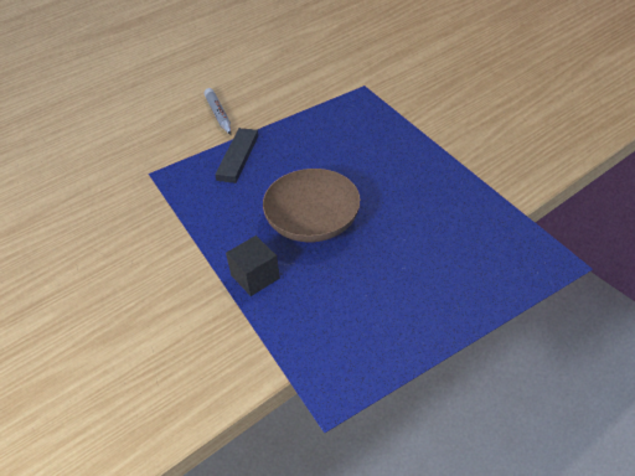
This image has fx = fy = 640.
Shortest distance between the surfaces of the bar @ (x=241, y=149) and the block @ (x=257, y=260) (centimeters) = 13.0 cm
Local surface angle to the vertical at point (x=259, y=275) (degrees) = 0 deg
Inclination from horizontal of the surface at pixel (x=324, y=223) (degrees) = 0 deg
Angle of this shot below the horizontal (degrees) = 47 deg
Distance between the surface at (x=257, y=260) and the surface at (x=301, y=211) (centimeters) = 11.9 cm
